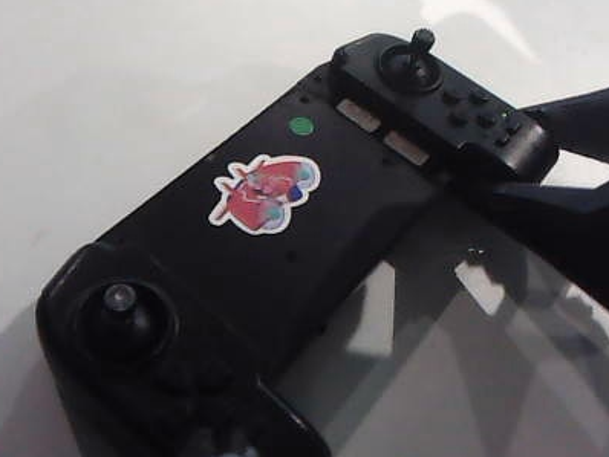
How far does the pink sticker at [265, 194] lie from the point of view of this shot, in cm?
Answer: 27.0
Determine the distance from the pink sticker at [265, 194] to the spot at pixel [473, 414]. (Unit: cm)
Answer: 11.8
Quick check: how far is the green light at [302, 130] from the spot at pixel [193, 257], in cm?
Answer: 7.9
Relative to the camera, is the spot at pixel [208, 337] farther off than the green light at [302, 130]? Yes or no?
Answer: No.
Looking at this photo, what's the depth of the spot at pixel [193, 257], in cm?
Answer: 24.6
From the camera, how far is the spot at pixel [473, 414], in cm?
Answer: 27.9
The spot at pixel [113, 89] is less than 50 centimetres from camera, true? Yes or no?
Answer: Yes.
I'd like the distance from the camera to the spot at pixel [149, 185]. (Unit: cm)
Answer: 29.4
